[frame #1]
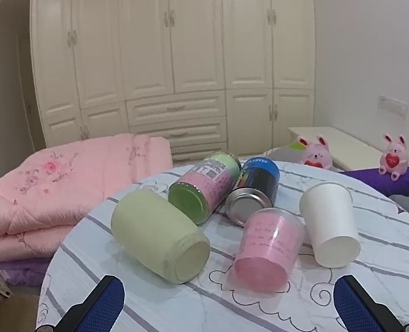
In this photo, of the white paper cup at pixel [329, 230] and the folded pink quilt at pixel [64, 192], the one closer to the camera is the white paper cup.
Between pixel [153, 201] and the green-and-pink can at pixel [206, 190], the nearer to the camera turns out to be pixel [153, 201].
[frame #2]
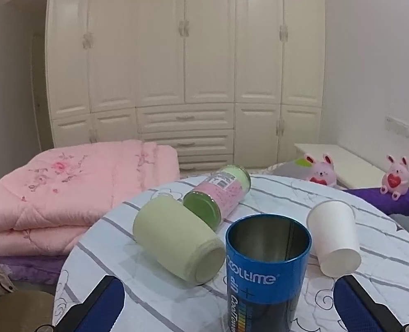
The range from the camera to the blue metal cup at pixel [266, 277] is 0.154 m.
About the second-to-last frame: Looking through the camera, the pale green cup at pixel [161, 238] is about 0.237 m away.
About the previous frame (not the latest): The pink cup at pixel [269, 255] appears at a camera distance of 0.207 m.
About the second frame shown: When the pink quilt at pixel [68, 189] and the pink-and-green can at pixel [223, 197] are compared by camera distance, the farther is the pink quilt.
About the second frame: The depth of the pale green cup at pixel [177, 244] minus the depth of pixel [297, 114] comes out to -1.806 m.
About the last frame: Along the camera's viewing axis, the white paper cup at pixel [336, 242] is 0.250 m out.
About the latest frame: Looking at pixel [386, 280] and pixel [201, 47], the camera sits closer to pixel [386, 280].
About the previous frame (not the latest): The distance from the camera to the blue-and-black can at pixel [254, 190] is 0.310 m.
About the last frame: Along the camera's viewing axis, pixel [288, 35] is 1.833 m out.
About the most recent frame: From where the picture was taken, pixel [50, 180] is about 0.964 m away.
